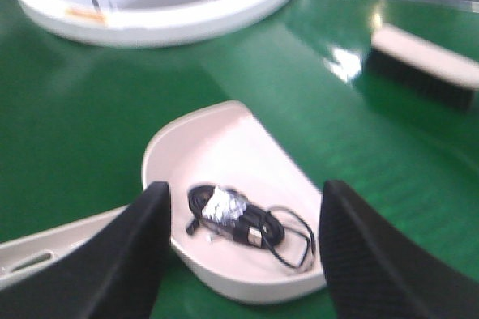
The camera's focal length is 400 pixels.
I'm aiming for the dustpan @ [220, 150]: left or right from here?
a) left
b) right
a
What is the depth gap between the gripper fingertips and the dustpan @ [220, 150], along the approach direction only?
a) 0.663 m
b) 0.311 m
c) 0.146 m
b
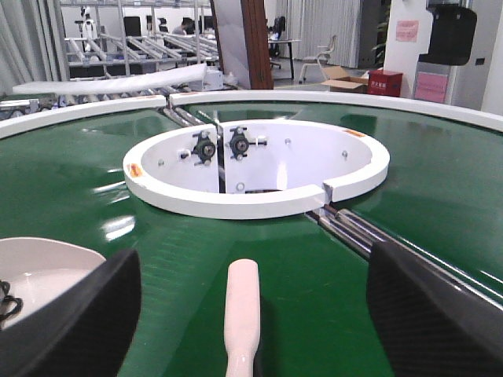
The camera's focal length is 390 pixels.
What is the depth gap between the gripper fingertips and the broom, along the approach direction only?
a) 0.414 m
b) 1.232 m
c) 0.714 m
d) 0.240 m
d
